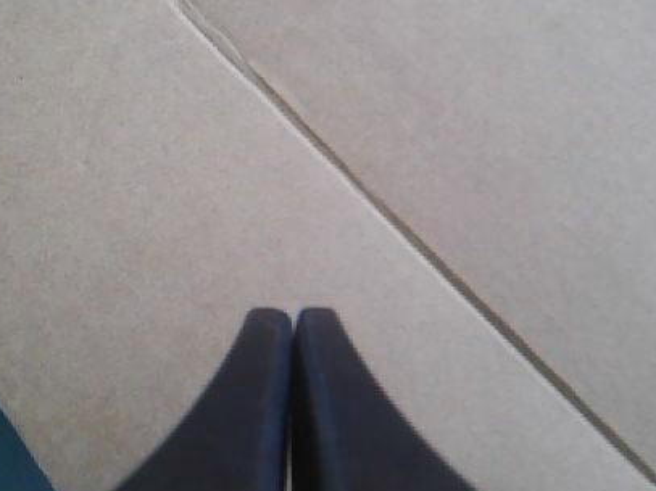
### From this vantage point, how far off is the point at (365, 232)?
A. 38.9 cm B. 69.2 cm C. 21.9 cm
C. 21.9 cm

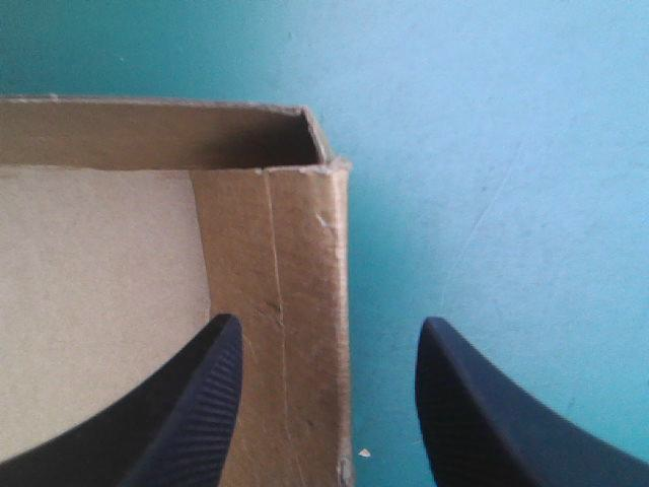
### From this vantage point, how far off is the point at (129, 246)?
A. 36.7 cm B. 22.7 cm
B. 22.7 cm

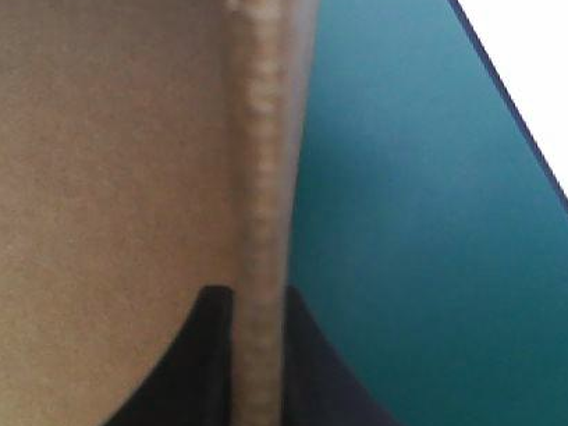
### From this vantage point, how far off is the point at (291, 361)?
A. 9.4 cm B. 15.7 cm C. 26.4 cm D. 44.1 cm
A. 9.4 cm

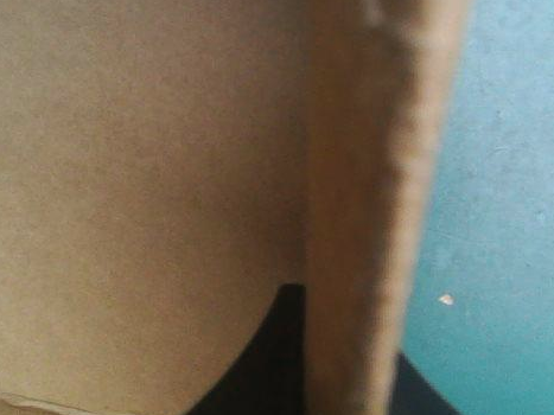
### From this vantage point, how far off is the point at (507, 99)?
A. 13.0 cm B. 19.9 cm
B. 19.9 cm

